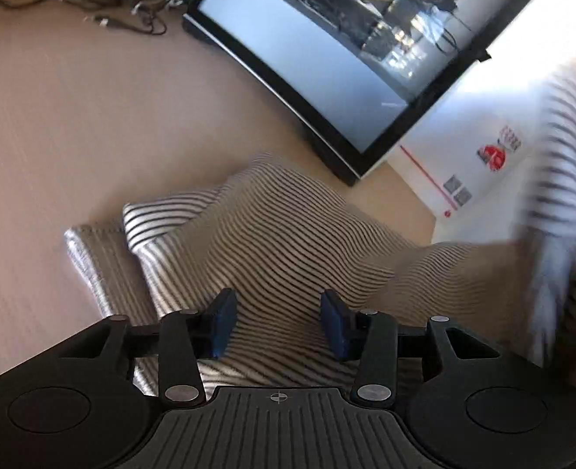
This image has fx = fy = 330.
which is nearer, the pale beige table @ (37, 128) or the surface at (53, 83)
pale beige table @ (37, 128)

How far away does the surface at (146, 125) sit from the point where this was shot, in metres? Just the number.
0.221

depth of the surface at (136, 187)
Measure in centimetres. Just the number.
18.3

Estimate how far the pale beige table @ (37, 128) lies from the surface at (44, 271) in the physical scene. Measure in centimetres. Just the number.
10.5

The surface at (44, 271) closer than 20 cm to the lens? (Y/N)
Y

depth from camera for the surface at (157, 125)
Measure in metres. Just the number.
0.230

